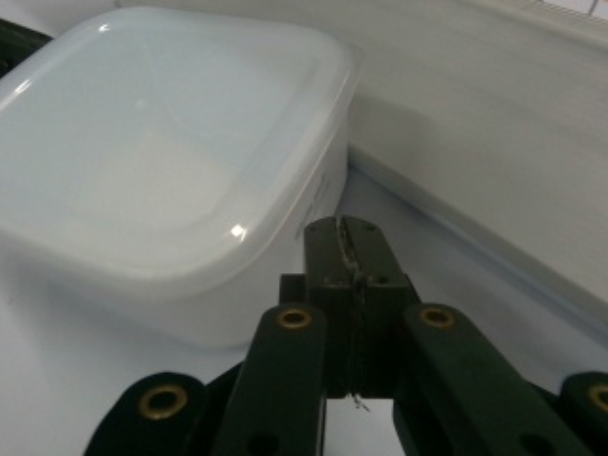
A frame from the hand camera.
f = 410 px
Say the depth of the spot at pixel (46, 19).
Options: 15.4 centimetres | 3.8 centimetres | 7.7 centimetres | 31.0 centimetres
31.0 centimetres
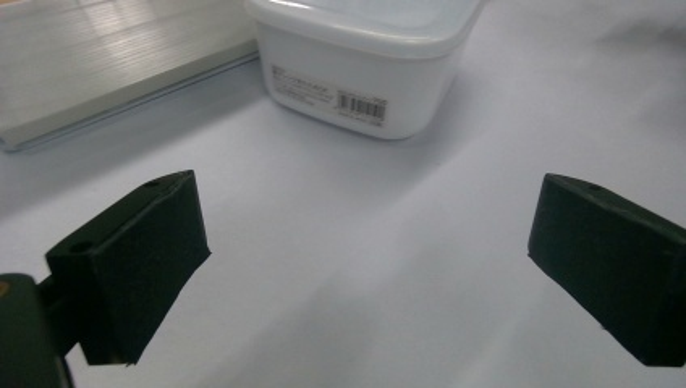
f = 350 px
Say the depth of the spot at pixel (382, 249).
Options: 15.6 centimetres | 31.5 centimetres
15.6 centimetres
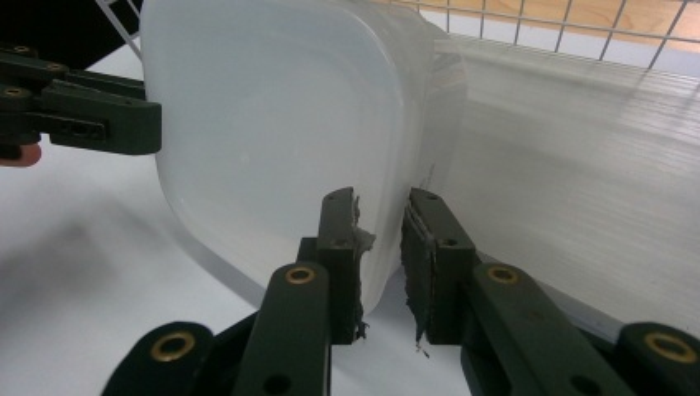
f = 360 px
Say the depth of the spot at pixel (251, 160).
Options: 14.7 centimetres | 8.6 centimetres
14.7 centimetres
